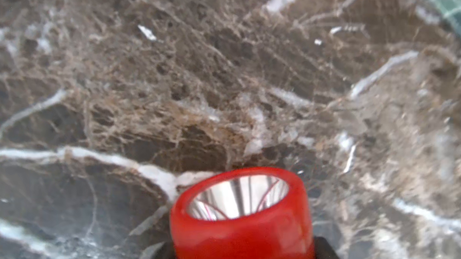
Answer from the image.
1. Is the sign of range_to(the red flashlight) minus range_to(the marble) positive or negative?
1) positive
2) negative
2
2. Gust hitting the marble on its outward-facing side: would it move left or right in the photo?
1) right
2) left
1
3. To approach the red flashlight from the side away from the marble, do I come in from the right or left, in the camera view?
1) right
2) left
1
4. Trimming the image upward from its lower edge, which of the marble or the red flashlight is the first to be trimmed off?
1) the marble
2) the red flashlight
2
